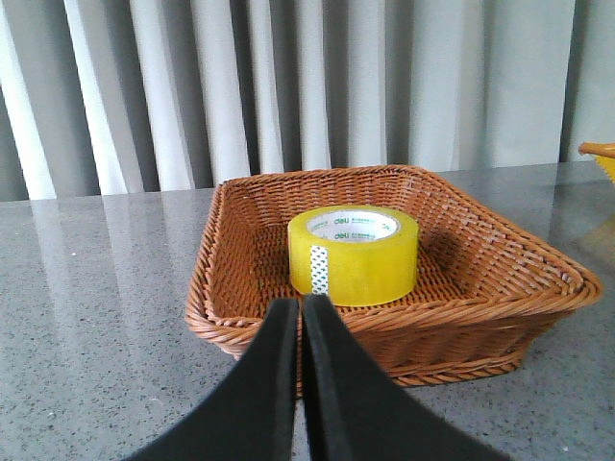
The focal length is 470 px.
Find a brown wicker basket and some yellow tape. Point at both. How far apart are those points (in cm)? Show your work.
Brown wicker basket: pixel (240, 327), depth: about 24.2 cm
Yellow tape: pixel (353, 254), depth: about 34.9 cm
Offset in the image plane: about 7.3 cm
Depth offset = 34.9 - 24.2 = 10.7 cm
Distance = sqrt(offset in the image plane^2 + depth offset^2) = sqrt(7.3^2 + 10.7^2) = 13.0 cm
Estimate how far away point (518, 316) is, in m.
0.250
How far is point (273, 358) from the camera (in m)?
0.084
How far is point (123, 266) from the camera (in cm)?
48.2
